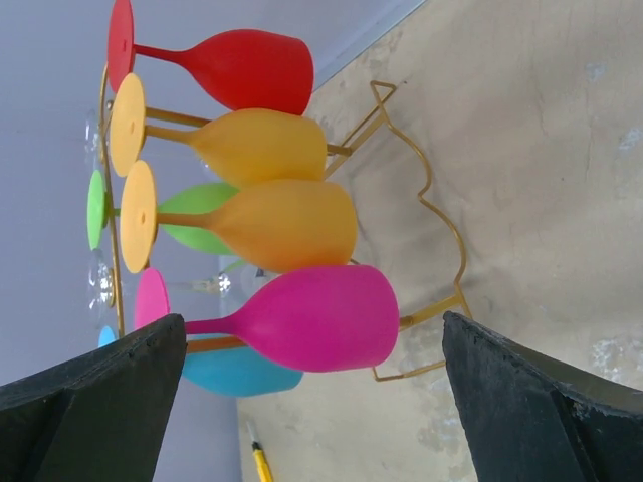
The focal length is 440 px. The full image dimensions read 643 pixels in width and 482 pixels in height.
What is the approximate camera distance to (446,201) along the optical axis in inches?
19.57

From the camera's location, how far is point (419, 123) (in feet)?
1.740

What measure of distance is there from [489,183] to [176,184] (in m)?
0.723

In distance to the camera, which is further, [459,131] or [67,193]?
[67,193]

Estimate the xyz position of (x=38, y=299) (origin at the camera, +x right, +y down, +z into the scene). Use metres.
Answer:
(-0.509, 0.106, 0.772)

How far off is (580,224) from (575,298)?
0.216 ft

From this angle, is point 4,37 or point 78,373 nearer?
point 78,373

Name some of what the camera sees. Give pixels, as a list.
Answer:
- magenta glass (315,316)

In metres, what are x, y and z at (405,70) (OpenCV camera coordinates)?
(0.105, -0.214, 0.551)

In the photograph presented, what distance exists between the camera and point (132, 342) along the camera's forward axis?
109 mm

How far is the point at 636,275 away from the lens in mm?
349

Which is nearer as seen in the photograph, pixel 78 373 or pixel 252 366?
pixel 78 373

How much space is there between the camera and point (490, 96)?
455 mm

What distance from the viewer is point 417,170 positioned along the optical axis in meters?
0.533

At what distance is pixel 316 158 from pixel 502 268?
21.9cm

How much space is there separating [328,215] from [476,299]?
21.4 centimetres

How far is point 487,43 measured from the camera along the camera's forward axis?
45.9 cm

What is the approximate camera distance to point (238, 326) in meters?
0.285
